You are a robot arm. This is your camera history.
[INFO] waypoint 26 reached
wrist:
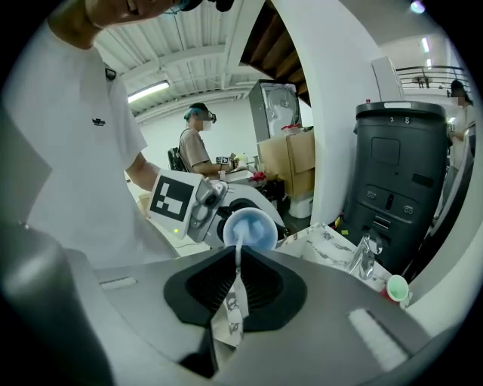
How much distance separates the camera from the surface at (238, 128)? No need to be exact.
3006 millimeters
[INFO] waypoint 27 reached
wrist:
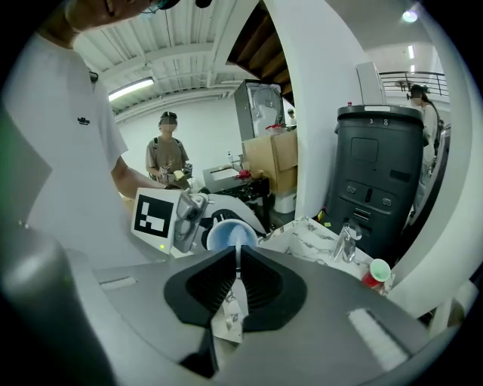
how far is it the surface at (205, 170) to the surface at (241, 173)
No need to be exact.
748 millimeters
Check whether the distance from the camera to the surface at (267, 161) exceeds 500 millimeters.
Yes
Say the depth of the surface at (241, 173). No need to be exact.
1076 millimeters
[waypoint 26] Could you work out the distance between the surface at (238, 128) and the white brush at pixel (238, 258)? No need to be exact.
3452 millimeters
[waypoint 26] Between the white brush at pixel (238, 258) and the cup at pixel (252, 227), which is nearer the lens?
The white brush
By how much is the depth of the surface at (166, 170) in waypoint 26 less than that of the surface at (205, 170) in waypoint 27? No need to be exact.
1456 millimeters
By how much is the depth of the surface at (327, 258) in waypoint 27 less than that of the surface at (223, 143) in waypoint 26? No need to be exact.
2748 millimeters
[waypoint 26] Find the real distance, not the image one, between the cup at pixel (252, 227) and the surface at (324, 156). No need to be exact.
757 millimeters
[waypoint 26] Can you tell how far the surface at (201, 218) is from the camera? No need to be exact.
155 millimeters
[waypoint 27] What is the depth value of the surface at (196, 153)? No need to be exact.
2959 millimeters
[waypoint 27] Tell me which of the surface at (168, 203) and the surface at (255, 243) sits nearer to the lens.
The surface at (168, 203)
